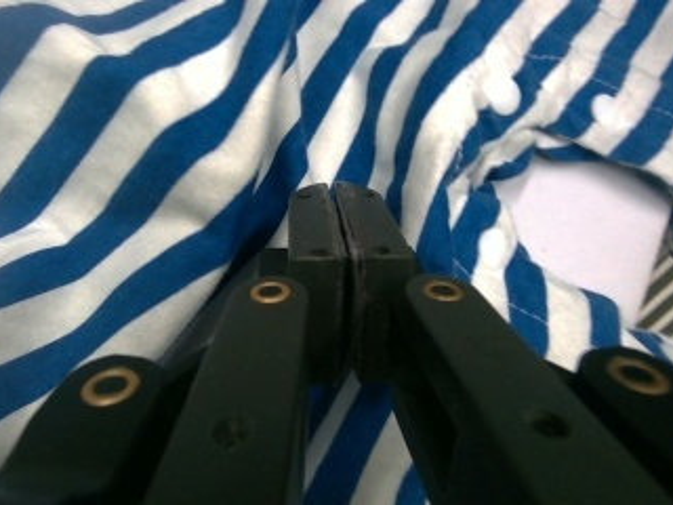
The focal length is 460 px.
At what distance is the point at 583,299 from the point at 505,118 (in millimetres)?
46

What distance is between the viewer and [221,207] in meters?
0.104

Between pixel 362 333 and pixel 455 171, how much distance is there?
1.80 inches

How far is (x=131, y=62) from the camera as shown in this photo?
102 millimetres

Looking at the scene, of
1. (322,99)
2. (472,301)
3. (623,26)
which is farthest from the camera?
(623,26)

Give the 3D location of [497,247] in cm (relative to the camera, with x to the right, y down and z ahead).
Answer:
(3.5, -0.1, 10.4)

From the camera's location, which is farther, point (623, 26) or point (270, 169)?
point (623, 26)

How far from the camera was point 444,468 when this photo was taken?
6.7 centimetres

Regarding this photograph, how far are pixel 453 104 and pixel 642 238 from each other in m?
0.066

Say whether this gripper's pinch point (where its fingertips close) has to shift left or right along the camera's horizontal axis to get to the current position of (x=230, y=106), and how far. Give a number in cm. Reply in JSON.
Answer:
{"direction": "left", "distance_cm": 2.3}

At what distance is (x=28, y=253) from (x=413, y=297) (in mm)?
82

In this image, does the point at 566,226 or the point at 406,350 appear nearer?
the point at 406,350

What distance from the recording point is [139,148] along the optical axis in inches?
3.97

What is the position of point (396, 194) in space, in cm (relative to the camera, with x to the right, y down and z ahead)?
(1.3, -1.3, 10.4)

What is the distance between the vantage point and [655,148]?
13.0 centimetres

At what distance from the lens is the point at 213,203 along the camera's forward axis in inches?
4.10

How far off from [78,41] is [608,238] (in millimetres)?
140

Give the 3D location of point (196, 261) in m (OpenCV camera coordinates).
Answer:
(-0.031, 0.002, 0.100)

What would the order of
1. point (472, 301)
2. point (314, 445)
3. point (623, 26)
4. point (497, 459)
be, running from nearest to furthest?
point (497, 459) < point (472, 301) < point (314, 445) < point (623, 26)

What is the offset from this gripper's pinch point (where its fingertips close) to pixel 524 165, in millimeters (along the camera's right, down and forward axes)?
(50, -18, 13)

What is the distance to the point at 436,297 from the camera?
7.4 centimetres

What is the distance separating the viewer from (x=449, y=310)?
7.1 centimetres

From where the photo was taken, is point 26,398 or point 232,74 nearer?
point 26,398

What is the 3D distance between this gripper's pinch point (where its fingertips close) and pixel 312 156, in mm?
22

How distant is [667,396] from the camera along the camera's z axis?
6.0 centimetres

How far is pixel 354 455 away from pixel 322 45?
104 millimetres

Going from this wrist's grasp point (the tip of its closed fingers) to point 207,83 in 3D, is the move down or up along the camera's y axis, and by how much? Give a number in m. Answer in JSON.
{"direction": "up", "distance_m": 0.036}
